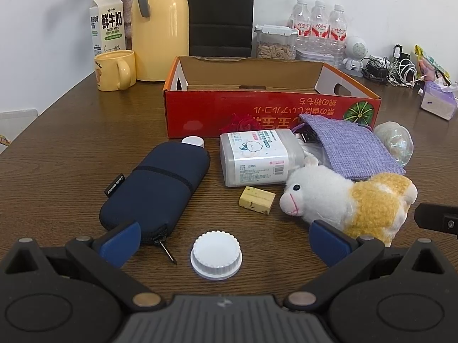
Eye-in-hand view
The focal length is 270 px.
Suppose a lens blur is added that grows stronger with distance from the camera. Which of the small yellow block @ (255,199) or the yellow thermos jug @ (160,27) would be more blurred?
the yellow thermos jug
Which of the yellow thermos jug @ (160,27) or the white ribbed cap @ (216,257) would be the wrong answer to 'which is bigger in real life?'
the white ribbed cap
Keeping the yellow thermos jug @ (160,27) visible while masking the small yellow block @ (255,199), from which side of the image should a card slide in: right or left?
right
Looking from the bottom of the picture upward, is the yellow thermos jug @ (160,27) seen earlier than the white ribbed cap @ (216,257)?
no
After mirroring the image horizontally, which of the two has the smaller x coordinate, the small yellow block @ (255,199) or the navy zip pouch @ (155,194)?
the small yellow block
